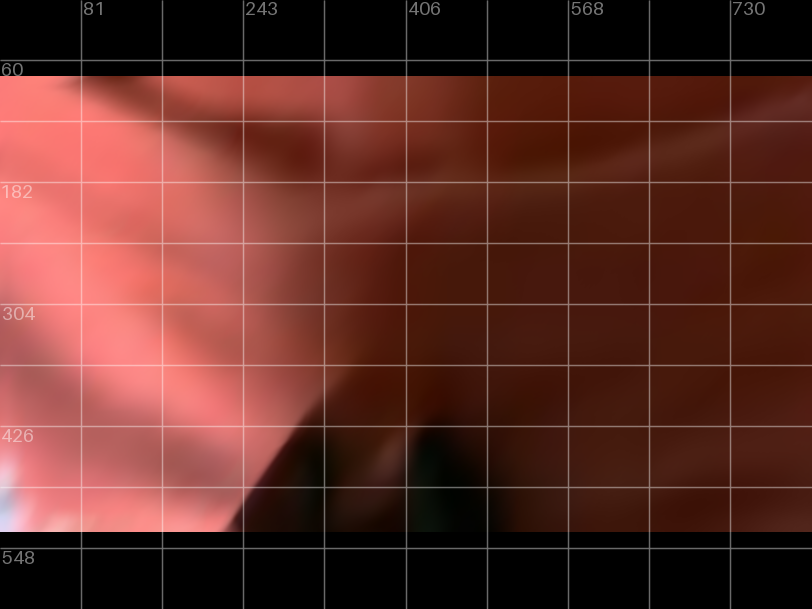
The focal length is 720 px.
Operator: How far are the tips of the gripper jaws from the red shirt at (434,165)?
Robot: Roughly 2.0 inches.
